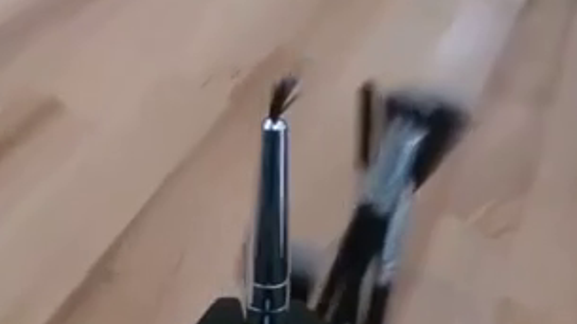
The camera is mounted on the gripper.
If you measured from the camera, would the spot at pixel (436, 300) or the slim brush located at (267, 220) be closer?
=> slim brush located at (267, 220)
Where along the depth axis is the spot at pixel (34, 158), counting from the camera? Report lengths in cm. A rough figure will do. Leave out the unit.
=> 29
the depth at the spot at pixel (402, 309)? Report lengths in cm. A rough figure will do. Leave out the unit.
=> 31
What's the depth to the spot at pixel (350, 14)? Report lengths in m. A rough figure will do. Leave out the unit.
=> 0.47
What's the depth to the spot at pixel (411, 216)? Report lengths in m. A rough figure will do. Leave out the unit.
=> 0.36
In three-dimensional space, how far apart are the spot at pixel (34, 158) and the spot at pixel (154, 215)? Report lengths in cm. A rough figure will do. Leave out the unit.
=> 7
